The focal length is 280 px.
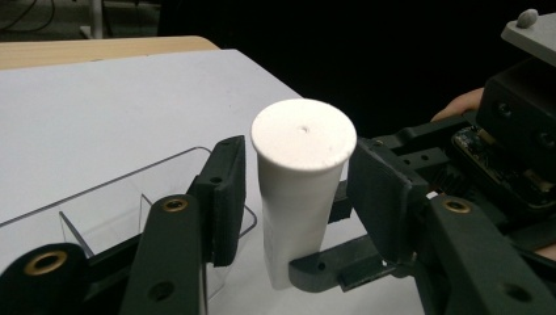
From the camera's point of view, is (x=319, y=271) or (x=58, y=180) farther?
(x=58, y=180)

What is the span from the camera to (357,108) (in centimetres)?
92.5

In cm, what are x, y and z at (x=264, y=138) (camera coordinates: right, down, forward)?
(-0.4, -0.6, 8.5)

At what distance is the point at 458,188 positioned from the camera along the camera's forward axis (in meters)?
0.14

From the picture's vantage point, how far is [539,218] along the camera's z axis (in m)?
0.12

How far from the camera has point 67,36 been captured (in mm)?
1423

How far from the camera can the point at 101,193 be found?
14.3 centimetres

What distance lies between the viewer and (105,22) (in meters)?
1.60

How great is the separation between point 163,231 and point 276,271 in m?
0.07

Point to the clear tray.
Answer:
(99, 217)

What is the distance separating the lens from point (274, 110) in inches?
3.63

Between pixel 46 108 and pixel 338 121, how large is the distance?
0.33 meters

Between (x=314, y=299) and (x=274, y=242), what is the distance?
171mm

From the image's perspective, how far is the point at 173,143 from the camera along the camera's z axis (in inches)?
12.61

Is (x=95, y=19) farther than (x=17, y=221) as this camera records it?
Yes

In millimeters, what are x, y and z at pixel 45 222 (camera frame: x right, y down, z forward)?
(-102, 29, 124)

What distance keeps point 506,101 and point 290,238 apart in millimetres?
107

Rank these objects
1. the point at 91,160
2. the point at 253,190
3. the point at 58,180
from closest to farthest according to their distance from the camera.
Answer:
the point at 58,180, the point at 91,160, the point at 253,190
